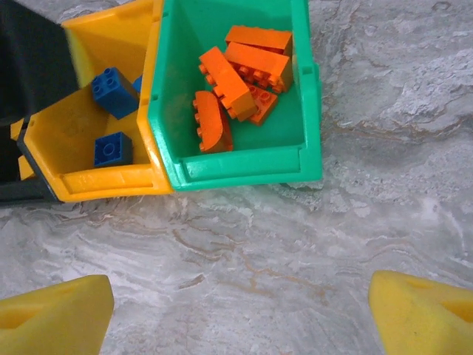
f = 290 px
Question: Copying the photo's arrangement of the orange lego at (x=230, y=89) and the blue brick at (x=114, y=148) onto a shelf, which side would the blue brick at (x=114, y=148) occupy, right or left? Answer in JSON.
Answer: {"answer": "left"}

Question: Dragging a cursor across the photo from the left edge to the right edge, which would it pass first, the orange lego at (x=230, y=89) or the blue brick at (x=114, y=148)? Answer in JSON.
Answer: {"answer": "the blue brick"}

